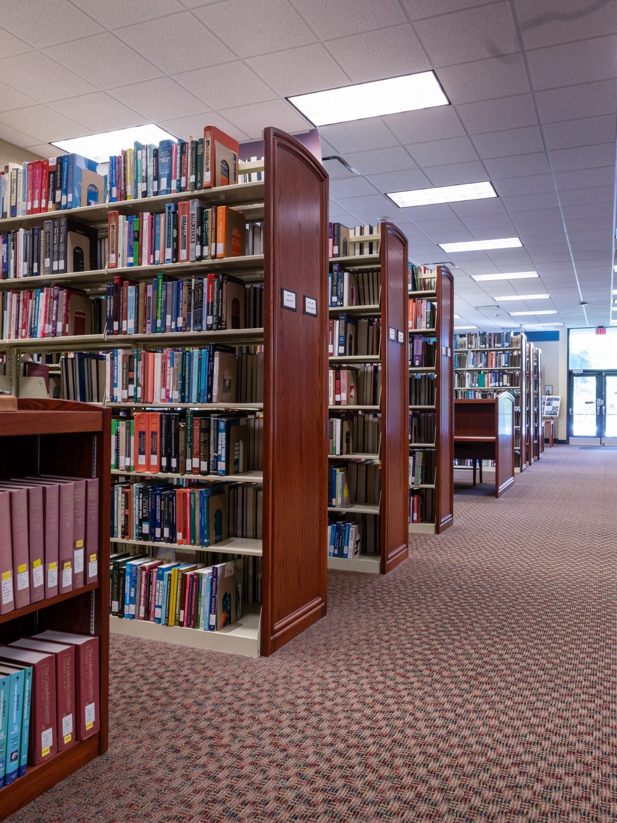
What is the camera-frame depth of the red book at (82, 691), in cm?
185.2
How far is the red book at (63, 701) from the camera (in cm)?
178.2
